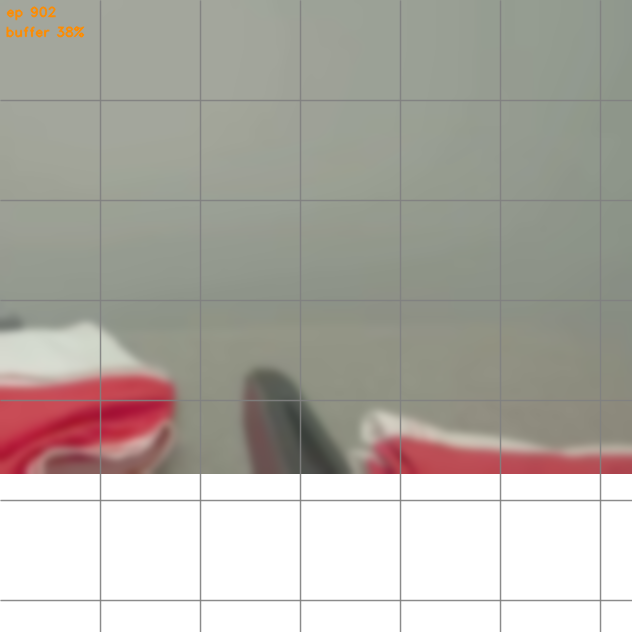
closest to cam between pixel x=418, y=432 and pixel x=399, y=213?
pixel x=418, y=432
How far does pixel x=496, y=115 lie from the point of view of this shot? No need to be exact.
72 cm
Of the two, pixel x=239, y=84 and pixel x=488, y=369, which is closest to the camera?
pixel x=488, y=369
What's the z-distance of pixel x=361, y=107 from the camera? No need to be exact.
70 cm
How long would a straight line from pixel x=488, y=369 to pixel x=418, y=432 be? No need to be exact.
17 cm
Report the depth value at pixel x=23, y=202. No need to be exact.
68 cm
